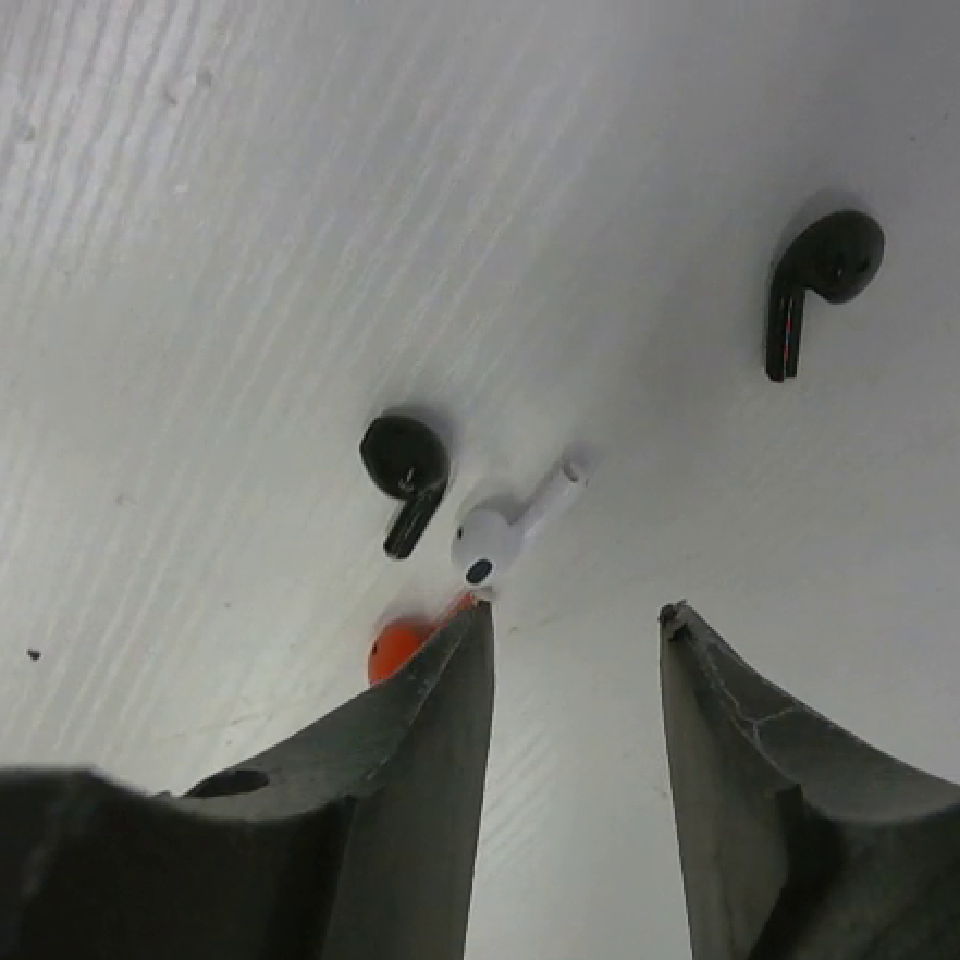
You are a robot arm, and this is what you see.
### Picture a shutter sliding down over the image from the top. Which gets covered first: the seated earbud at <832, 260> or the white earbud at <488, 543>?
the seated earbud

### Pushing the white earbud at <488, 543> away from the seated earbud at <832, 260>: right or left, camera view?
left

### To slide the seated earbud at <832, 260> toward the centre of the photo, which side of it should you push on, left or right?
right

